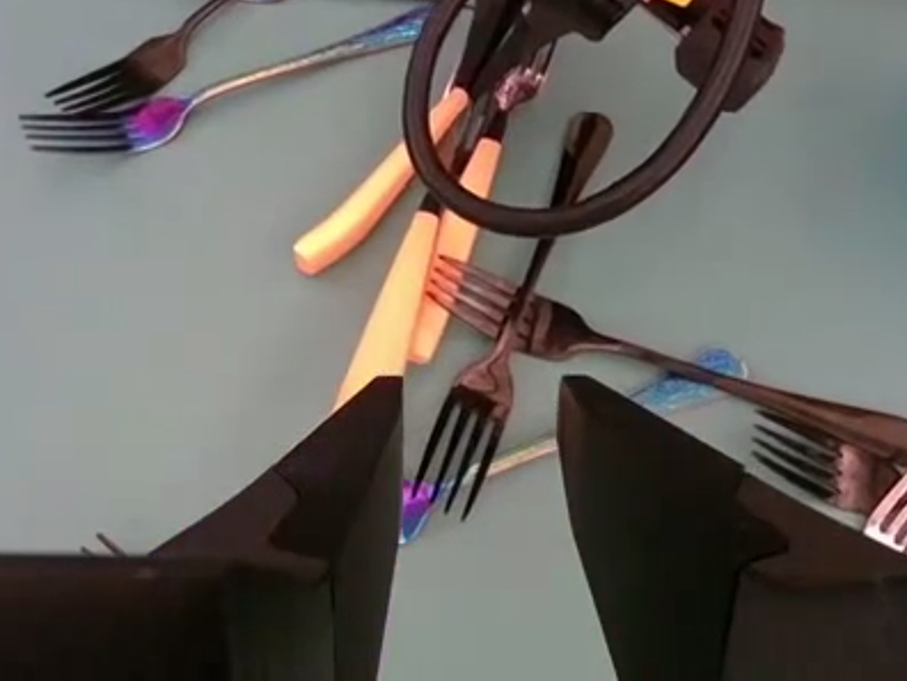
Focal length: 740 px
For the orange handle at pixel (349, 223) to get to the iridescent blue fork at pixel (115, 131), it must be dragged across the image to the left.
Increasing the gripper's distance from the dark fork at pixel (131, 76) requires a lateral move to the right.
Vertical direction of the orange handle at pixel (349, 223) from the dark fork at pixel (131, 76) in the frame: down
